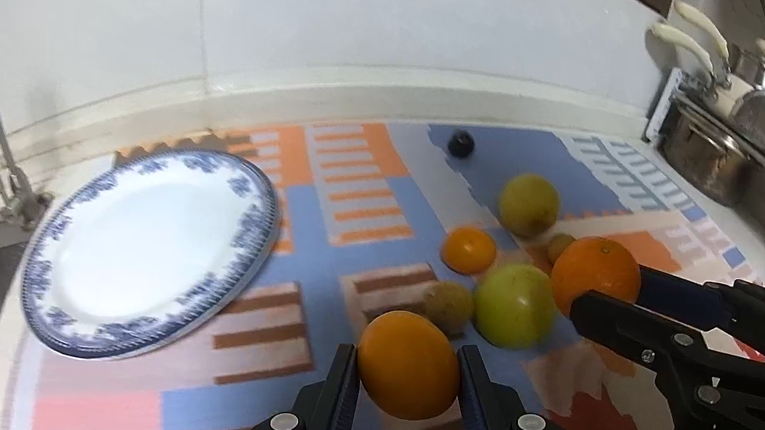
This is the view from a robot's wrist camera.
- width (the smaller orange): 1.2 in
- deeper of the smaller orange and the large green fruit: The large green fruit
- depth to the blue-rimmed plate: 8.4 in
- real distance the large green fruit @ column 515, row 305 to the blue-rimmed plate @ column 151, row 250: 9.5 in
